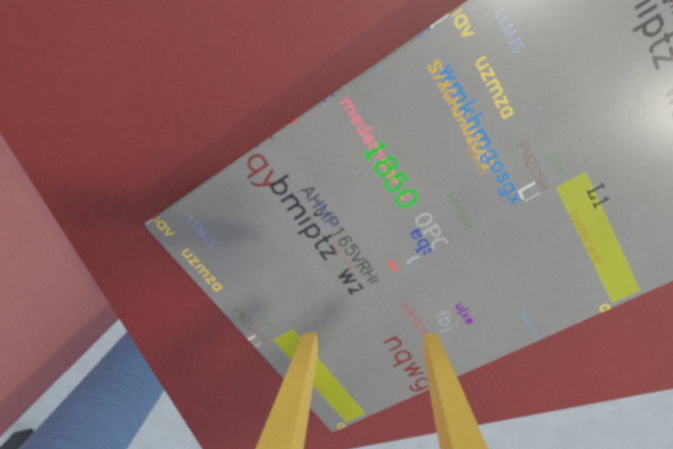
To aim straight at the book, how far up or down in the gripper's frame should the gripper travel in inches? Target offset 1.0 inches up.
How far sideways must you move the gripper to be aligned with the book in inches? That's 1.8 inches right.
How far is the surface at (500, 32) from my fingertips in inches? Distance is 4.7 inches.
